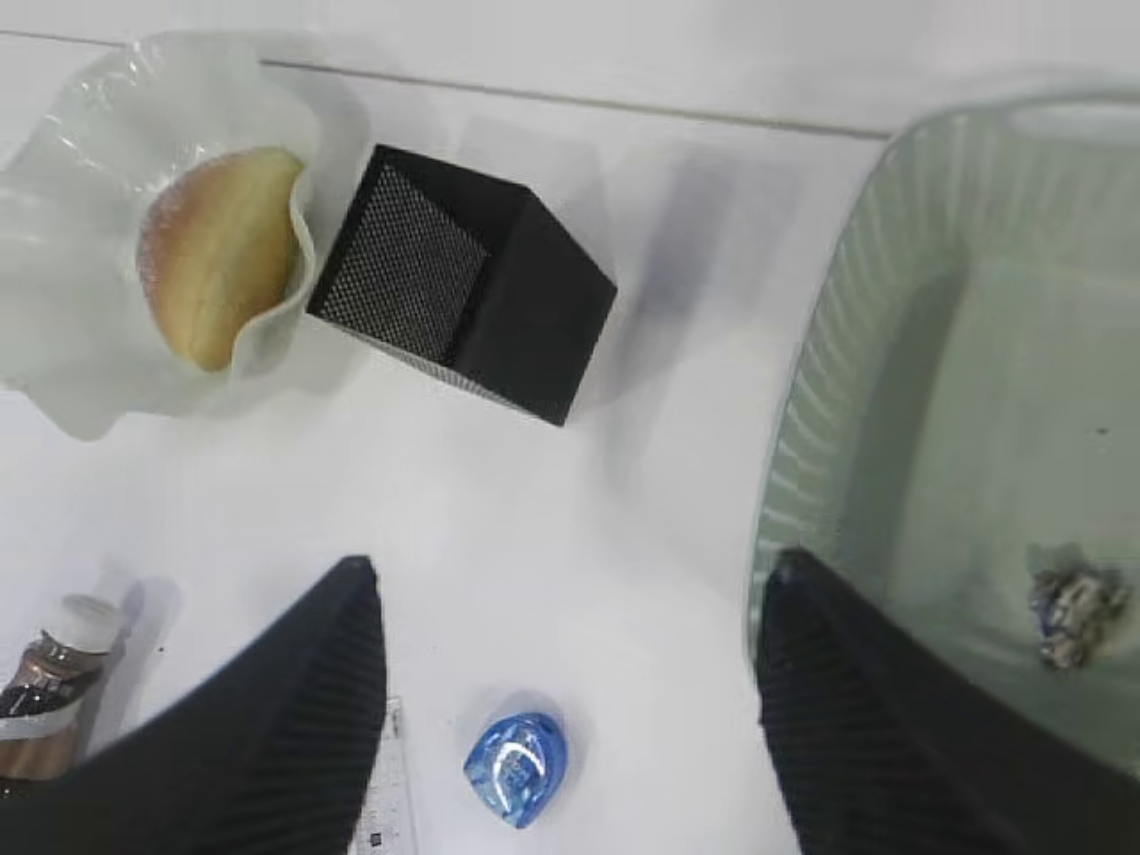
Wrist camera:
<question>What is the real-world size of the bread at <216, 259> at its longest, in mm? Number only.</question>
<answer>106</answer>
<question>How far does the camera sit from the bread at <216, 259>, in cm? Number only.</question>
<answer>42.6</answer>
